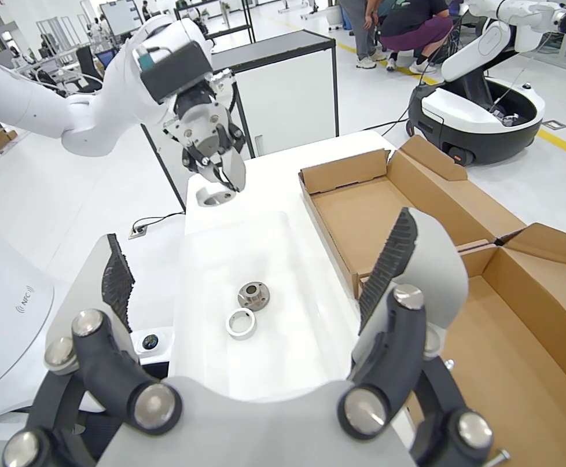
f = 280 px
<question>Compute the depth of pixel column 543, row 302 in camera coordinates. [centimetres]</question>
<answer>36.4 centimetres</answer>
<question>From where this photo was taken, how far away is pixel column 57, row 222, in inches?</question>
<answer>78.0 inches</answer>
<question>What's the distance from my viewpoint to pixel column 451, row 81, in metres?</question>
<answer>1.754 metres</answer>
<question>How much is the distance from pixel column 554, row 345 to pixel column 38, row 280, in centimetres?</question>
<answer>68.8 centimetres</answer>
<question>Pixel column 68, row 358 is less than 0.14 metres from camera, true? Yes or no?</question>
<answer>Yes</answer>
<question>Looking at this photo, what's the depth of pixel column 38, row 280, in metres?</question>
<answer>0.361 metres</answer>
